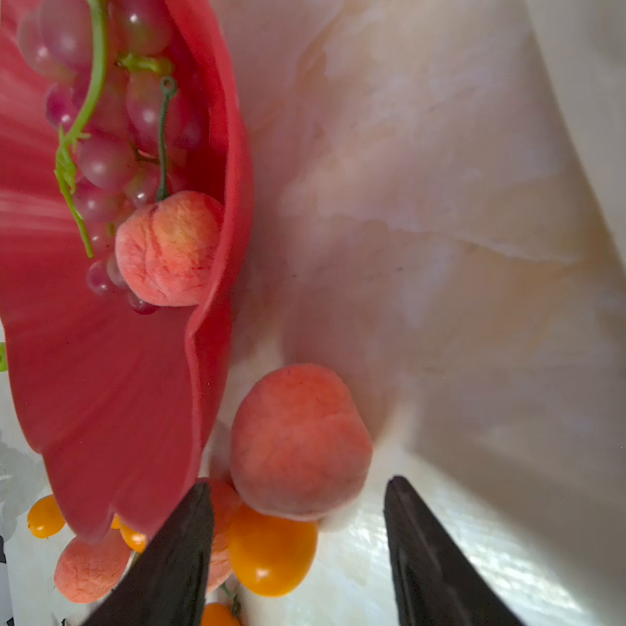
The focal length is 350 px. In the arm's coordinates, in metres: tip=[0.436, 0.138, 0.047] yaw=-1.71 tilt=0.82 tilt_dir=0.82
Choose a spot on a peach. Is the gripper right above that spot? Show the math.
Peach: pixel (299, 438)
Going straight down, the gripper lands at: (294, 497)
Gap right in the picture ≈ 0.003 m
Gap up in the picture ≈ 0.016 m
Picture right, in the arm's axes = (cos(yaw), sin(yaw)) = (cos(-1.71), sin(-1.71)) = (-0.139, -0.990)
Picture up, in the arm's axes = (-sin(yaw), cos(yaw)) = (0.990, -0.139)
Move = gap right * picture right + gap up * picture up = 0.003 * (-0.139, -0.990) + 0.016 * (0.990, -0.139) = (0.015, -0.005) m
New position = tip + move = (0.436, 0.138) + (0.015, -0.005) = (0.451, 0.133) m
Distance to move = sqrt(0.015^2 + (-0.005)^2) = 0.016 m
Lined up (within 0.02 m)? 0.016 < 0.02, so yes
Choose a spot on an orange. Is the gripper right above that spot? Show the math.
Orange: pixel (269, 546)
Going straight down, the gripper lands at: (294, 497)
Gap right in the picture ≈ -0.018 m
Gap up in the picture ≈ -0.026 m
Picture right, in the arm's axes = (cos(yaw), sin(yaw)) = (cos(-1.71), sin(-1.71)) = (-0.139, -0.990)
Picture up, in the arm's axes = (-sin(yaw), cos(yaw)) = (0.990, -0.139)
Move = gap right * picture right + gap up * picture up = -0.018 * (-0.139, -0.990) + (-0.026) * (0.990, -0.139) = (-0.023, 0.021) m
New position = tip + move = (0.436, 0.138) + (-0.023, 0.021) = (0.413, 0.159) m
Distance to move = sqrt((-0.023)^2 + 0.021^2) = 0.031 m
Lined up (within 0.02 m)? 0.031 >= 0.02, so no
